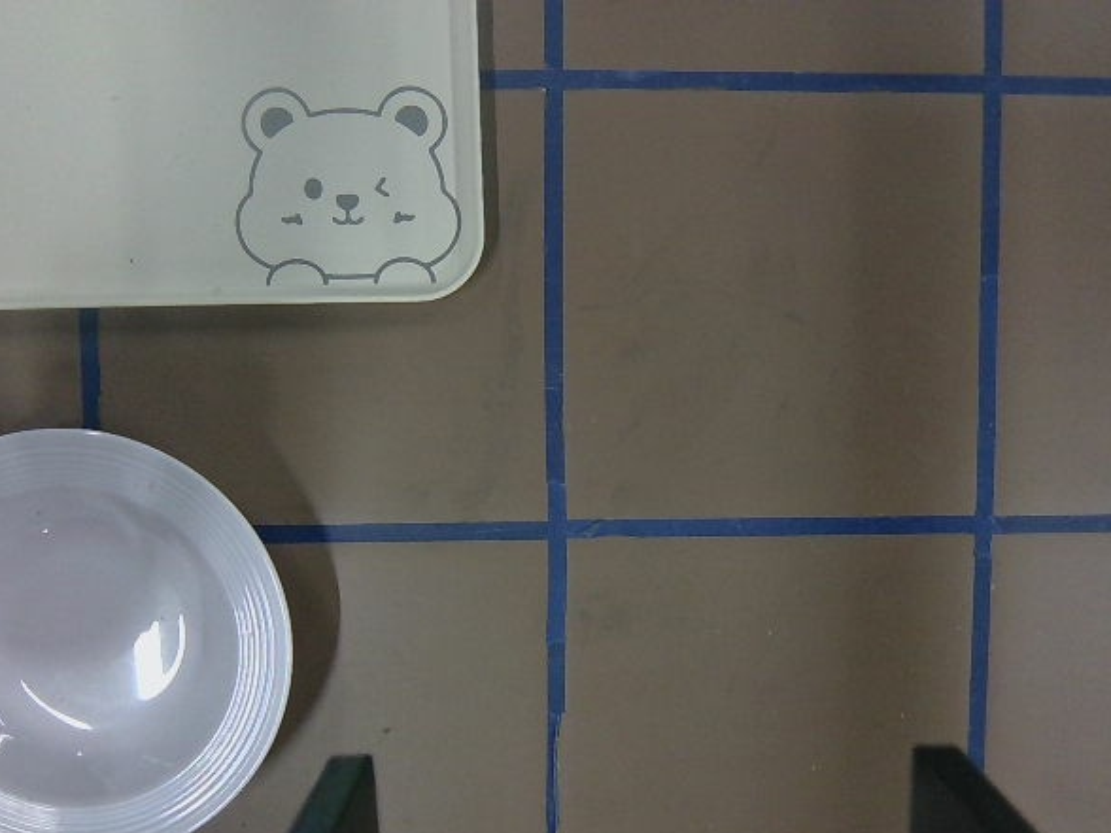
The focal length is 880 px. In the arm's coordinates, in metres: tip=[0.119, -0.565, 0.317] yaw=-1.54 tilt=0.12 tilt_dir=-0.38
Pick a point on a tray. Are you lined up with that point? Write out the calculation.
Tray: pixel (176, 152)
Going straight down, the gripper lands at: (570, 556)
Gap right in the picture ≈ -0.199 m
Gap up in the picture ≈ 0.217 m
Picture right, in the arm's axes = (cos(yaw), sin(yaw)) = (cos(-1.54), sin(-1.54)) = (0.031, -1.000)
Picture up, in the arm's axes = (-sin(yaw), cos(yaw)) = (1.000, 0.031)
Move = gap right × picture right + gap up × picture up = -0.199 × (0.031, -1.000) + 0.217 × (1.000, 0.031) = (0.211, 0.206) m
Target = tip + move = (0.119, -0.565) + (0.211, 0.206) = (0.330, -0.359) m
Distance to move = √(0.211² + 0.206²) = 0.295 m
Lined up (within 0.02 m)? 0.295 ≥ 0.02, so no
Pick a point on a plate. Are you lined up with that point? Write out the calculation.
Plate: pixel (129, 631)
Going straight down, the gripper lands at: (570, 556)
Gap right in the picture ≈ -0.235 m
Gap up in the picture ≈ -0.033 m
Picture right, in the arm's axes = (cos(yaw), sin(yaw)) = (cos(-1.54), sin(-1.54)) = (0.031, -1.000)
Picture up, in the arm's axes = (-sin(yaw), cos(yaw)) = (1.000, 0.031)
Move = gap right × picture right + gap up × picture up = -0.235 × (0.031, -1.000) + (-0.033) × (1.000, 0.031) = (-0.040, 0.234) m
Target = tip + move = (0.119, -0.565) + (-0.040, 0.234) = (0.079, -0.331) m
Distance to move = √((-0.040)² + 0.234²) = 0.237 m
Lined up (within 0.02 m)? 0.237 ≥ 0.02, so no
